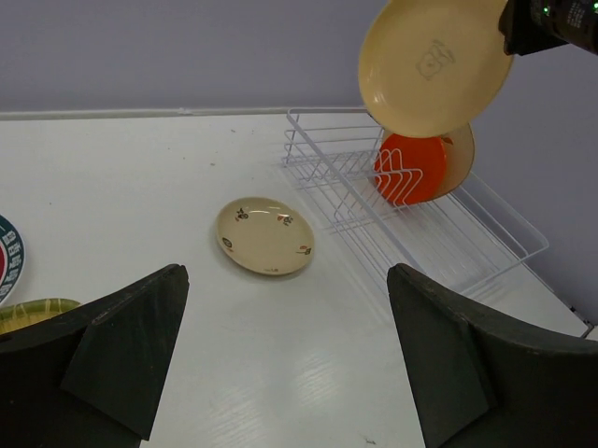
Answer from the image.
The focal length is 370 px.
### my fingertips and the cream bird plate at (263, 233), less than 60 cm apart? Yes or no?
Yes

